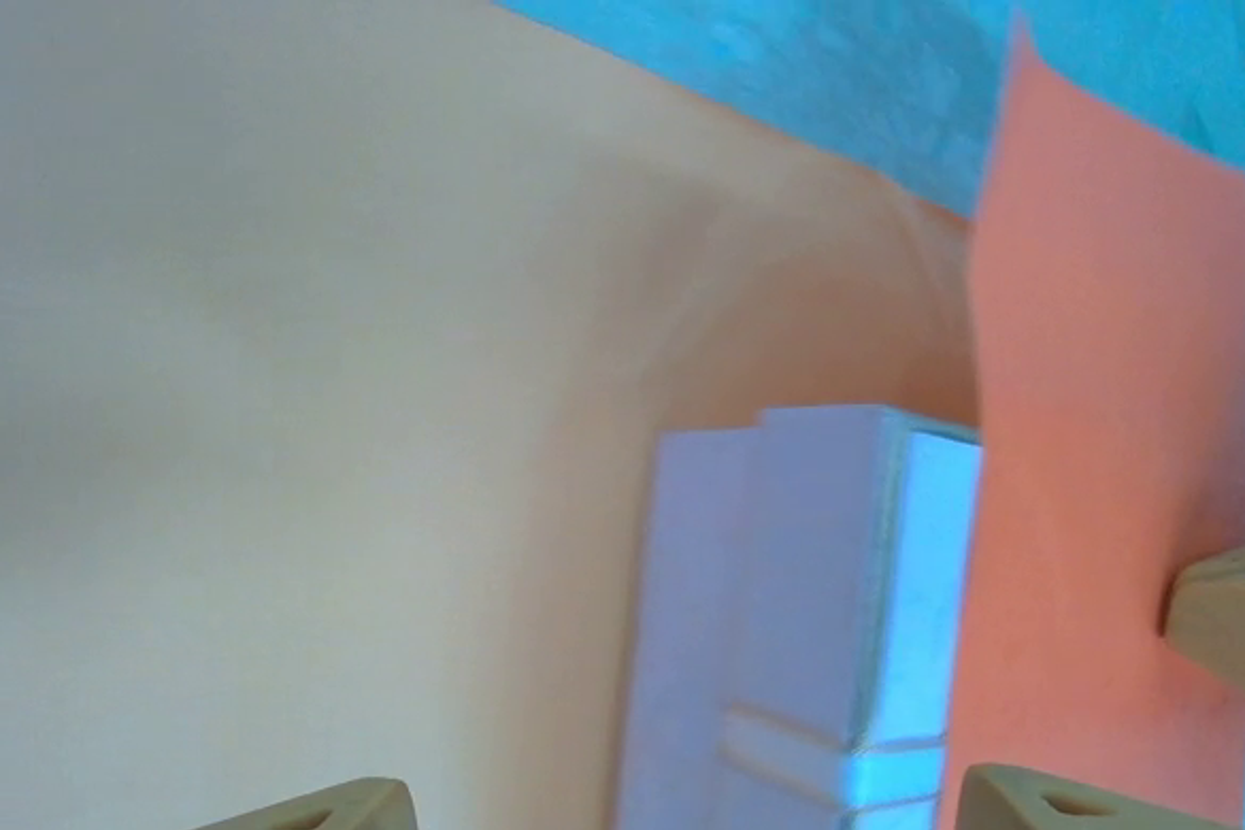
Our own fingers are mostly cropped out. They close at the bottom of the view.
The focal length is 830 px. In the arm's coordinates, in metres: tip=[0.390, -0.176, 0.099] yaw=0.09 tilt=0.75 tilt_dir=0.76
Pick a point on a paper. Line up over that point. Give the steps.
Paper: at (1118, 239)
Where the gripper would land: (432, 677)
Offset right in the picture ≈ 0.116 m
Offset up in the picture ≈ 0.088 m
Picture right, in the arm's axes = (cos(yaw), sin(yaw)) = (cos(0.09), sin(0.09)) = (0.996, 0.090)
Picture up, in the arm's axes = (-sin(yaw), cos(yaw)) = (-0.090, 0.996)
Move = offset right × picture right + offset up × picture up = 0.116 × (0.996, 0.090) + 0.088 × (-0.090, 0.996) = (0.108, 0.098) m
Target = tip + move = (0.390, -0.176) + (0.108, 0.098) = (0.498, -0.078) m
Distance to move = √(0.108² + 0.098²) = 0.146 m
Lined up before the move (within 0.02 m)? 0.146 ≥ 0.02, so no
